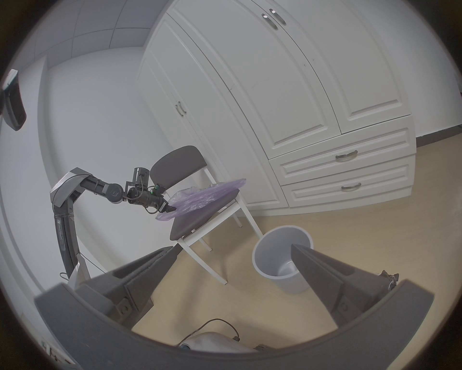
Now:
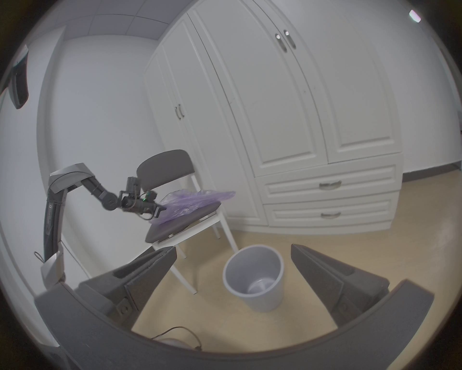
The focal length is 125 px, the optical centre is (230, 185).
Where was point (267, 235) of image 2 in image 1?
[289, 217]
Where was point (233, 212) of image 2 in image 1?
[251, 198]
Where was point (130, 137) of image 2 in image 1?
[136, 144]
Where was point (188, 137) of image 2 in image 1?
[194, 132]
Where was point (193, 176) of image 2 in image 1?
[206, 170]
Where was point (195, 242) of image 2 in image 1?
[218, 234]
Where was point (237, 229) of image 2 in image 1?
[257, 215]
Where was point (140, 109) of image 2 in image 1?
[141, 115]
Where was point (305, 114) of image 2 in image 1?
[310, 86]
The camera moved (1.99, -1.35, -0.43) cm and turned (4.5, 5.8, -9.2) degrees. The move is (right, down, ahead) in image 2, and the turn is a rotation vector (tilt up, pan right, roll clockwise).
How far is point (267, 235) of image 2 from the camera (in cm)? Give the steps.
Same point in image 1: (289, 217)
Lens distortion: small
Corrected for the turn = (289, 217) rotated by (-4.5, -5.8, 9.2) degrees = (269, 234)
Disparity in x = 269 − 267 = 2 px, too small to triangulate
Estimated depth ≈ 84.9 cm
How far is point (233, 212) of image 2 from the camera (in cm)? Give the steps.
Same point in image 1: (251, 198)
Lens distortion: small
Corrected for the turn = (251, 198) rotated by (-4.5, -5.8, 9.2) degrees = (235, 210)
Disparity in x = 235 − 233 = 2 px, too small to triangulate
Estimated depth ≈ 95.0 cm
